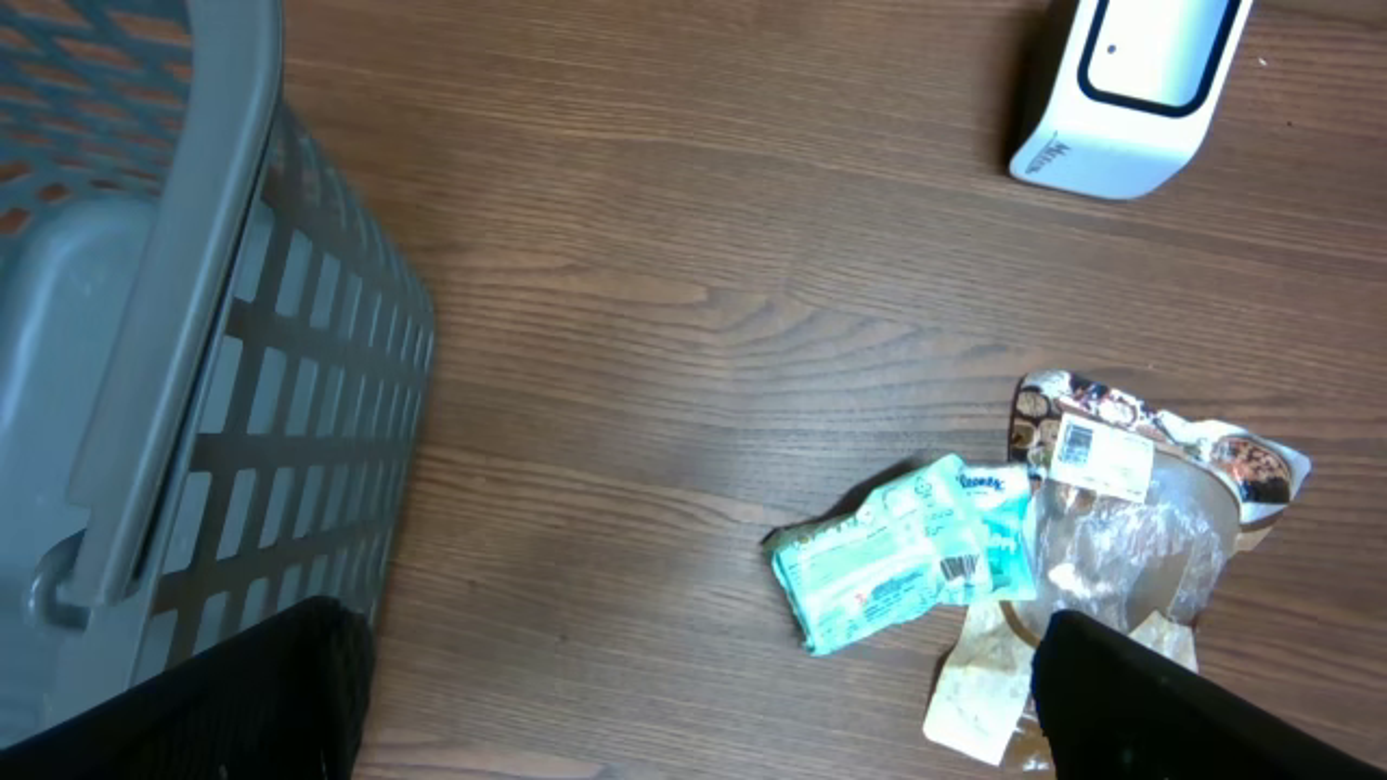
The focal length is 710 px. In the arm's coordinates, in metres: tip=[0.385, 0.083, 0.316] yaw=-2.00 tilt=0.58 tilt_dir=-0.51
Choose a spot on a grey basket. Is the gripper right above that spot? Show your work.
Grey basket: at (219, 310)
Going straight down, the gripper lands at: (667, 513)
Gap right in the picture ≈ -0.104 m
Gap up in the picture ≈ 0.058 m
Picture right, in the arm's axes = (cos(yaw), sin(yaw)) = (cos(-2.00), sin(-2.00)) = (-0.416, -0.909)
Picture up, in the arm's axes = (-sin(yaw), cos(yaw)) = (0.909, -0.416)
Move = gap right * picture right + gap up * picture up = -0.104 * (-0.416, -0.909) + 0.058 * (0.909, -0.416) = (0.096, 0.070) m
Goal = tip + move = (0.385, 0.083) + (0.096, 0.070) = (0.481, 0.153) m
Distance to move = sqrt(0.096^2 + 0.070^2) = 0.119 m
Lined up (within 0.02 m)? 0.119 >= 0.02, so no
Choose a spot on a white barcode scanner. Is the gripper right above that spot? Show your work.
White barcode scanner: at (1134, 55)
Going straight down, the gripper lands at: (667, 513)
Gap right in the picture ≈ 0.247 m
Gap up in the picture ≈ 0.248 m
Picture right, in the arm's axes = (cos(yaw), sin(yaw)) = (cos(-2.00), sin(-2.00)) = (-0.416, -0.909)
Picture up, in the arm's axes = (-sin(yaw), cos(yaw)) = (0.909, -0.416)
Move = gap right * picture right + gap up * picture up = 0.247 * (-0.416, -0.909) + 0.248 * (0.909, -0.416) = (0.123, -0.328) m
Goal = tip + move = (0.385, 0.083) + (0.123, -0.328) = (0.508, -0.245) m
Distance to move = sqrt(0.123^2 + (-0.328)^2) = 0.350 m
Lined up (within 0.02 m)? 0.350 >= 0.02, so no
